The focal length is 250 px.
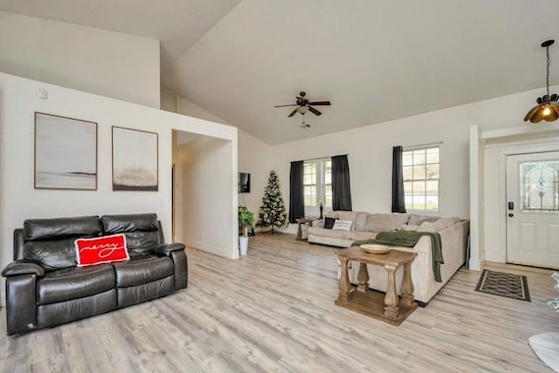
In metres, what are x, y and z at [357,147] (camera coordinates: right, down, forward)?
(2.03, -1.00, 6.65)

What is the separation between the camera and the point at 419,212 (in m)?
5.65

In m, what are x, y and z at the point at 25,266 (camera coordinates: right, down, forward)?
(-2.34, 0.74, 2.27)

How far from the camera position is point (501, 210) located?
184 inches

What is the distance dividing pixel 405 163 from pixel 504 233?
2.23 m

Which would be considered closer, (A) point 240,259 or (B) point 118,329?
(B) point 118,329

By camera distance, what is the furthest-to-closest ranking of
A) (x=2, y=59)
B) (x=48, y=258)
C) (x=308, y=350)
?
(x=2, y=59), (x=48, y=258), (x=308, y=350)

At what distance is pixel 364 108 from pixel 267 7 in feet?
9.81

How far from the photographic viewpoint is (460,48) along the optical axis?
12.3 feet

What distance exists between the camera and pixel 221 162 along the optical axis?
519cm

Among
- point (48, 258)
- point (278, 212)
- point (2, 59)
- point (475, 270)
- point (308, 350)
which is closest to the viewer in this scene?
point (308, 350)

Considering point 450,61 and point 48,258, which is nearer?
point 48,258

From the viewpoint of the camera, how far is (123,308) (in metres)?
2.74

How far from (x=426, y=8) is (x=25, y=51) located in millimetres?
5481

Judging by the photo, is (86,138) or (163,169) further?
(163,169)

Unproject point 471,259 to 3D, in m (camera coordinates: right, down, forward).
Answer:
(3.20, 1.23, 4.21)

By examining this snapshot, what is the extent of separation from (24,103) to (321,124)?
566cm

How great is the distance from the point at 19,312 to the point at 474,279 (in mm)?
5418

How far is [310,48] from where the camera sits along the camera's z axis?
438 cm

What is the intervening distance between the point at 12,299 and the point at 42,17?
12.9 ft

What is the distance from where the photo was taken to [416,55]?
13.3ft

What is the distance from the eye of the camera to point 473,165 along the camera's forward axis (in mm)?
4236

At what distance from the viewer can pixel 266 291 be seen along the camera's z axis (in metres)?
3.25
